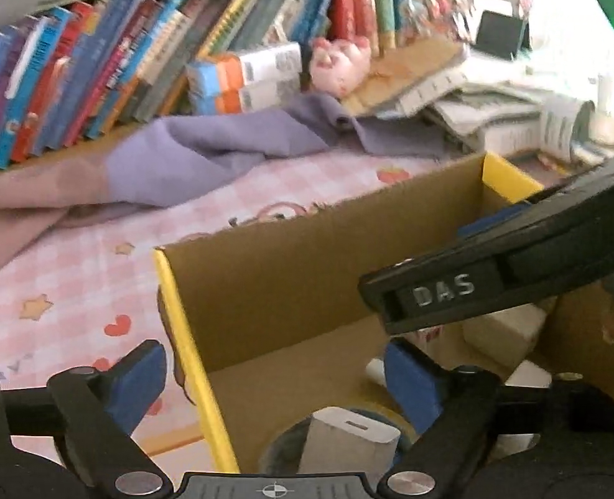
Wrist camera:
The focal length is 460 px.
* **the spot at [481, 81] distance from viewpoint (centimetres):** 51.3
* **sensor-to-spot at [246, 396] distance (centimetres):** 31.2
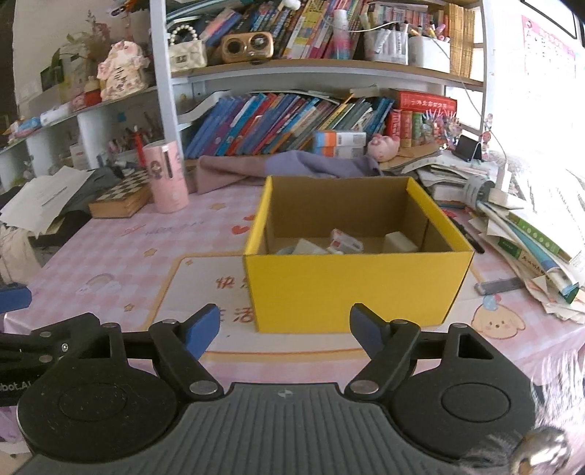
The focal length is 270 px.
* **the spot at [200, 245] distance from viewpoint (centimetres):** 48.6
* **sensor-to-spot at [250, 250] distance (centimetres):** 26.8
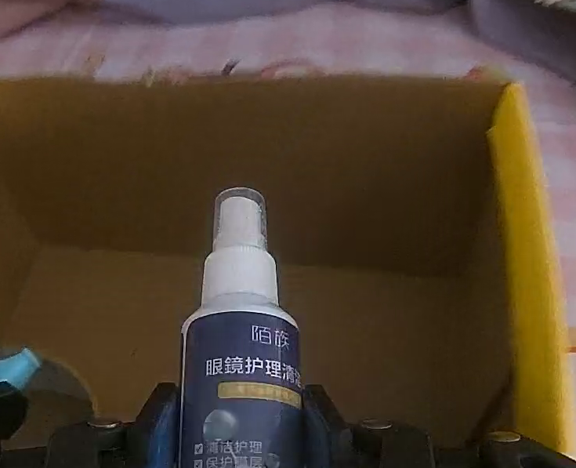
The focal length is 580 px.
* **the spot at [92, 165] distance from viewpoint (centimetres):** 26.3
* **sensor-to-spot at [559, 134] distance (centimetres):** 36.1
